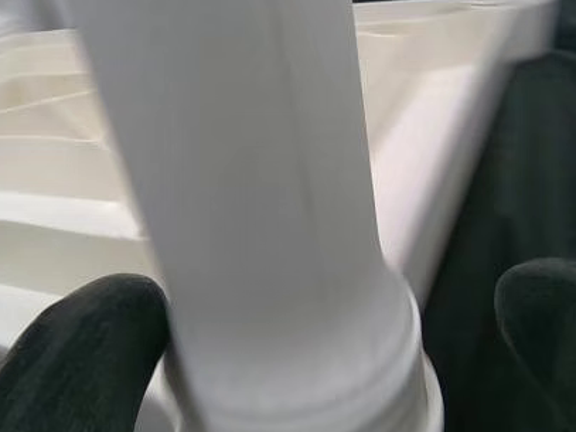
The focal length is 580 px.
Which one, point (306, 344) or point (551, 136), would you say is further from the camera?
point (551, 136)

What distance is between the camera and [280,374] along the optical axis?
8.3cm

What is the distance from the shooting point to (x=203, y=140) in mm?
69

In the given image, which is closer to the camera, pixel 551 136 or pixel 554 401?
pixel 554 401

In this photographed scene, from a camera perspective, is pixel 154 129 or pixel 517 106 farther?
pixel 517 106

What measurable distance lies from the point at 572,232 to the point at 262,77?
16.2 centimetres

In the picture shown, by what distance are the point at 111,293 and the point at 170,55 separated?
0.036 meters

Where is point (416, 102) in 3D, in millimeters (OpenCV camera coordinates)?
(59, -51, 265)

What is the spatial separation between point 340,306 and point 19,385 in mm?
42

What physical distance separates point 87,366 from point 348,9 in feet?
0.177

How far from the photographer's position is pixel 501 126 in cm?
27.0

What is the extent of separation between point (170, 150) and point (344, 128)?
22mm

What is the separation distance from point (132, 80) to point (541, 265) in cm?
6.7

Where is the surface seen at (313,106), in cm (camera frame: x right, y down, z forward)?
(0.3, -1.3, 6.9)

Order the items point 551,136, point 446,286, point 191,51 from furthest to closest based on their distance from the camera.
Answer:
point 551,136 > point 446,286 > point 191,51

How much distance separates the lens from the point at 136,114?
70 mm

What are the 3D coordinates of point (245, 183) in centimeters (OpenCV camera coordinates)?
(-0.5, -0.4, 7.1)

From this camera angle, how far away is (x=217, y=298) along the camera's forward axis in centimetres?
8.0

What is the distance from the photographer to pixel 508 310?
0.094 m

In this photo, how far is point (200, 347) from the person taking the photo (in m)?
0.085

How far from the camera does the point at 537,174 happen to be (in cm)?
22.8

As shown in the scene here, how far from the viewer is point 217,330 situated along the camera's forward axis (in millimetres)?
82

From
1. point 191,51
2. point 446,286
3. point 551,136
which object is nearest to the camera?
point 191,51
